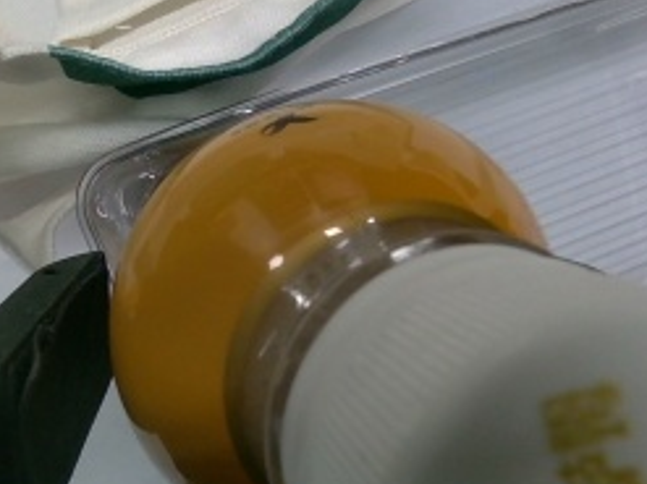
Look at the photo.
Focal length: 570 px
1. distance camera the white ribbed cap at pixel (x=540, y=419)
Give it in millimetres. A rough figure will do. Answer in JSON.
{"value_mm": 48}
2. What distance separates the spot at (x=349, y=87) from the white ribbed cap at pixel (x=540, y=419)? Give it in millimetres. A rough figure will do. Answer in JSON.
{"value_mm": 170}
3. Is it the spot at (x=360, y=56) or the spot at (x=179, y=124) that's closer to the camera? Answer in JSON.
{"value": "spot at (x=179, y=124)"}
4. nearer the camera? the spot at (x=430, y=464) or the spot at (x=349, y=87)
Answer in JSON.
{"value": "spot at (x=430, y=464)"}
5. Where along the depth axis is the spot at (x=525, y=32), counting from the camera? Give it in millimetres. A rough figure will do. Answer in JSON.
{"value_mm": 221}
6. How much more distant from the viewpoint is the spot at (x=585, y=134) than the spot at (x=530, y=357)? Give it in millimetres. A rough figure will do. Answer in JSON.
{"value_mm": 185}
